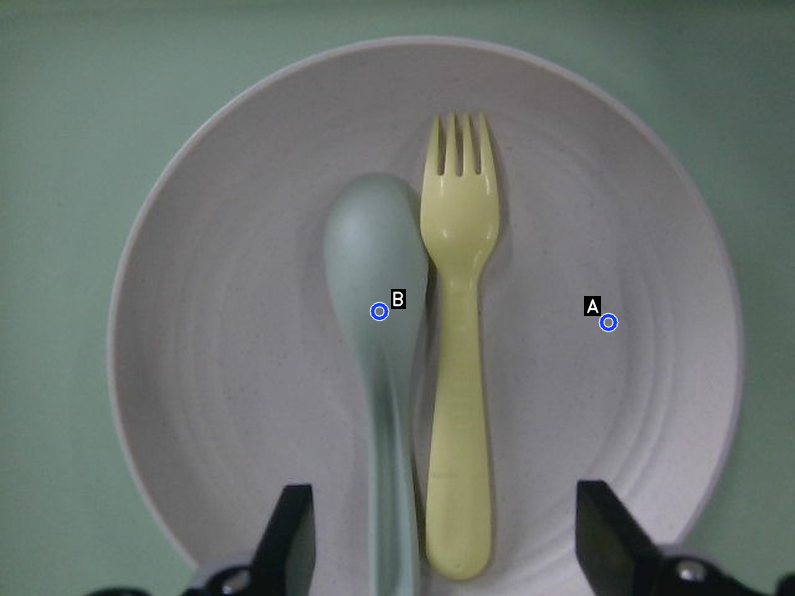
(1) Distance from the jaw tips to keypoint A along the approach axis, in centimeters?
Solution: 4.8 centimetres
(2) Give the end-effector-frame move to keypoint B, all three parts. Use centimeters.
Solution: left 1.9 centimetres, up 5.0 centimetres, forward 4.0 centimetres
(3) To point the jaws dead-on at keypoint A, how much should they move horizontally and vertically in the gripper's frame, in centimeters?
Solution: right 6.1 centimetres, up 4.5 centimetres
